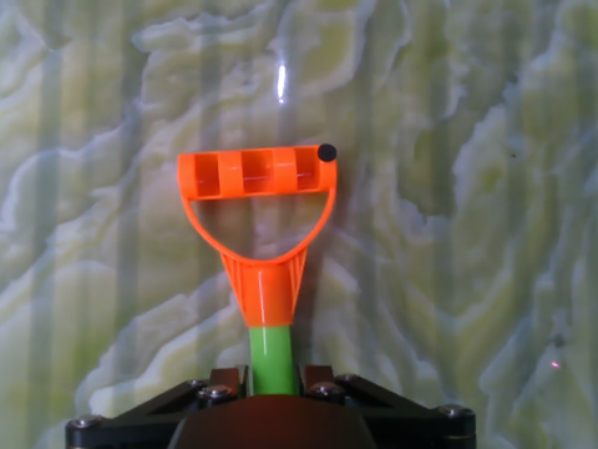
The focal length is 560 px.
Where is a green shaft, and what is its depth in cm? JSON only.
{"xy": [270, 363], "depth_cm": 22.9}
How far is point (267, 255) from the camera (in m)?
0.283
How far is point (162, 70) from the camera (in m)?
0.290
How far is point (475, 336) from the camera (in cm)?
28.5
